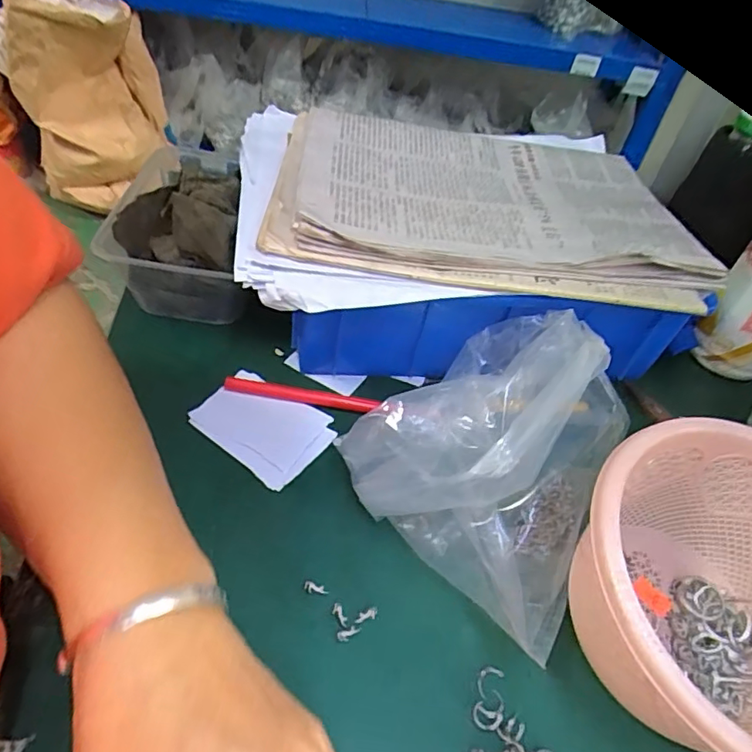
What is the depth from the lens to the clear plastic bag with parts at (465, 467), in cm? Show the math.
Edge pixels: (339, 437), (558, 634)
Physical size parallel to the image plane ≈ 16.7 cm
Apparent size = √((558 - 339)² + (634 - 437)²) = 295 px
Focal length ≈ 560 px
Depth = focal length · physical size / apparent size = 560 · 16.7 / 295 = 31.7 cm
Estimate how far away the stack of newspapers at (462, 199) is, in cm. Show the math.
Edge pixels: (271, 196), (727, 270)
Physical size parallel to the image plane ≈ 32.8 cm
Apparent size = √((727 - 271)² + (270 - 196)²) = 462 px
Depth = focal length · physical size / apparent size = 560 · 32.8 / 462 = 39.8 cm
